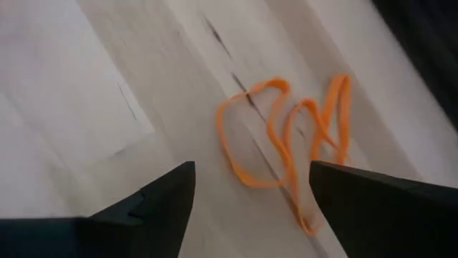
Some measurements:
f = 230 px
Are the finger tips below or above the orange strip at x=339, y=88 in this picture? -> below
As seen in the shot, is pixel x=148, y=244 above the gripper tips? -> no
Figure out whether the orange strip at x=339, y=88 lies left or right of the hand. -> right
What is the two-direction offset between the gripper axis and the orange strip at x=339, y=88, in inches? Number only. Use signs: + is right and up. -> [2.4, 1.1]
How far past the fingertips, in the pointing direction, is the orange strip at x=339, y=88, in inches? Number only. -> 2.2
